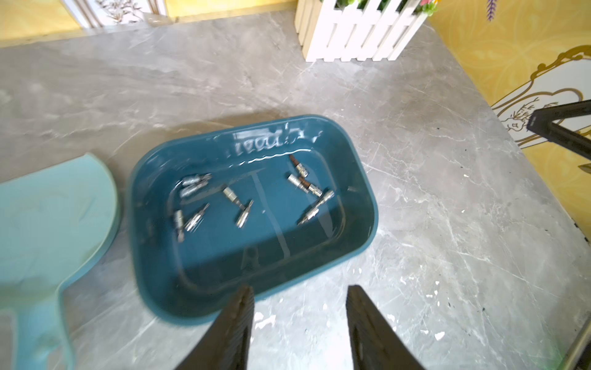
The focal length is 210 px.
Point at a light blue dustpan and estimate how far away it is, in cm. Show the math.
Pixel: (58, 204)
Edge pixels: (60, 164), (60, 345)
Span in pixels = 345 − 164 = 181 px
Actual span ≈ 17.7 cm
Depth = focal length × actual span / span in pixels = 210 × 17.7 / 181 = 20.5 cm
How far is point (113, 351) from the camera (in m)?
0.20
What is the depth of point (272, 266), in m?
0.26
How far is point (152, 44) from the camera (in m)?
0.32
